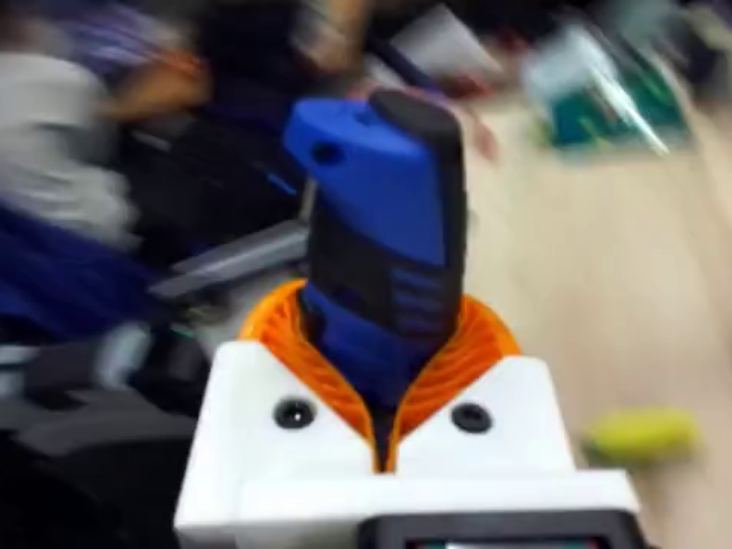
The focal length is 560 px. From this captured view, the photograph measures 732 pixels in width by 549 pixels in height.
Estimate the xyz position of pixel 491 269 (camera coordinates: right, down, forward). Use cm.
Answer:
(14.7, -0.6, 65.3)

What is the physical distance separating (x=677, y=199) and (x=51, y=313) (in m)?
1.283

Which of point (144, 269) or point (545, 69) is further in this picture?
point (144, 269)

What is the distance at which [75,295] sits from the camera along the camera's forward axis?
1.301 meters

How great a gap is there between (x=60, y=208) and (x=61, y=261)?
273 mm

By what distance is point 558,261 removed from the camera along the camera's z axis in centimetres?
62.8

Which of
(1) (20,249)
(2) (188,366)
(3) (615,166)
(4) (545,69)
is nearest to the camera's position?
(2) (188,366)

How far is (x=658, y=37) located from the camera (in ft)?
3.154

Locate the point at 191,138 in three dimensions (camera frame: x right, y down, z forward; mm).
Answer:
(-351, -275, 1116)

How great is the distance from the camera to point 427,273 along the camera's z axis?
0.151 metres

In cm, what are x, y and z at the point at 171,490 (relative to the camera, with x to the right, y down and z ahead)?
(-55.6, 61.8, 160.1)

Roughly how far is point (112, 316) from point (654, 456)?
1.280m

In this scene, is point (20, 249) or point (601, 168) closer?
point (601, 168)

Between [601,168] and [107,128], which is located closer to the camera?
[601,168]

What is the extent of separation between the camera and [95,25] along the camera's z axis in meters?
1.736

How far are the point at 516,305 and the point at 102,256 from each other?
1083mm

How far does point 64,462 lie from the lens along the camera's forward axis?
1.787 metres

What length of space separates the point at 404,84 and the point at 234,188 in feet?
1.290

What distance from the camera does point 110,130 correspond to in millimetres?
1597

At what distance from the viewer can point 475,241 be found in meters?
0.693

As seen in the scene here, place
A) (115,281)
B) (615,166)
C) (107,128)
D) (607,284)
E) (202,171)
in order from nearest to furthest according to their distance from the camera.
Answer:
(607,284), (615,166), (202,171), (115,281), (107,128)

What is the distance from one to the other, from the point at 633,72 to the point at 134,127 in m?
1.307

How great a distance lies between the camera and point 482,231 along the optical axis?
2.297ft
